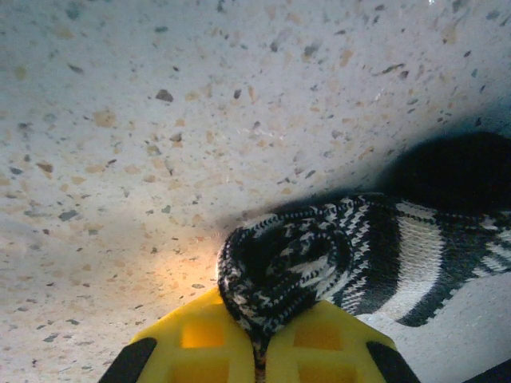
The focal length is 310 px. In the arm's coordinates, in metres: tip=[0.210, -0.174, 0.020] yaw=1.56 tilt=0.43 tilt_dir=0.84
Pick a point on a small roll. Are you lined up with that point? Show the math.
Small roll: pixel (279, 267)
Where the gripper would land: (246, 268)
Offset right in the image: about 0.005 m
Offset up in the image: about 0.020 m
Image right, in the arm's axes = (cos(yaw), sin(yaw)) = (cos(1.56), sin(1.56)) = (0.011, 1.000)
Image up, in the arm's axes = (-sin(yaw), cos(yaw)) = (-1.000, 0.011)
Move = offset right * image right + offset up * image up = 0.005 * (0.011, 1.000) + 0.020 * (-1.000, 0.011) = (-0.020, 0.005) m
Target = tip + move = (0.210, -0.174) + (-0.020, 0.005) = (0.190, -0.169) m
Length of the move = sqrt((-0.020)^2 + 0.005^2) = 0.021 m
Lined up (within 0.02 m)? 0.021 >= 0.02, so no
